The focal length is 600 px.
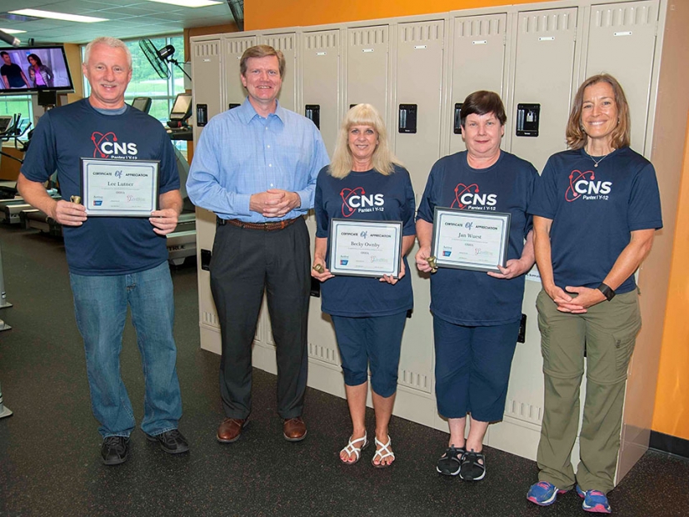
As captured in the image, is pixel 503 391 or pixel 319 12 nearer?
pixel 503 391

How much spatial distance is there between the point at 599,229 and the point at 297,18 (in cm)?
279

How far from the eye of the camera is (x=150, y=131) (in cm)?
261

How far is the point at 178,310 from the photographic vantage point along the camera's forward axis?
5.14m

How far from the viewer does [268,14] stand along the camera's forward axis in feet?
14.2

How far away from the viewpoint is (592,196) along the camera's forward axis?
7.26 ft

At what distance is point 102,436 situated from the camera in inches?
112

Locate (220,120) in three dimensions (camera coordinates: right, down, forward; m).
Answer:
(-0.57, -0.63, 2.75)

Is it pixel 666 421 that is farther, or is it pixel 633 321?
pixel 666 421

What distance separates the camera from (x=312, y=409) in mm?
3348

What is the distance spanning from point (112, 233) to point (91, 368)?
0.64 metres

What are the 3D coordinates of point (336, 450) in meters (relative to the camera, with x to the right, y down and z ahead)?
(-0.04, 0.93, 2.88)

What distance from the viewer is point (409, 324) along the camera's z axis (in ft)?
10.5

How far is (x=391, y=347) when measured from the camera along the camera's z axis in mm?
2600

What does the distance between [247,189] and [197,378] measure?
154 cm

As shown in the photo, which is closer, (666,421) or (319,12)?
(666,421)

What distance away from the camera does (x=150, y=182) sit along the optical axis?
99.0 inches

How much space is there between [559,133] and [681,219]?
72 cm

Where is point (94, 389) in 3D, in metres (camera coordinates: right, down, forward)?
(-1.14, 0.59, 2.71)

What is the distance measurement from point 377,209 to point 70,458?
1.85m

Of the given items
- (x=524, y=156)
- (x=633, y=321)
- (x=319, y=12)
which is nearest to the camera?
(x=633, y=321)

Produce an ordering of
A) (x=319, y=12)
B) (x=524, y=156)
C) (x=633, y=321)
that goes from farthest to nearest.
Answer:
1. (x=319, y=12)
2. (x=524, y=156)
3. (x=633, y=321)

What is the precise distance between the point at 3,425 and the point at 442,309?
236cm
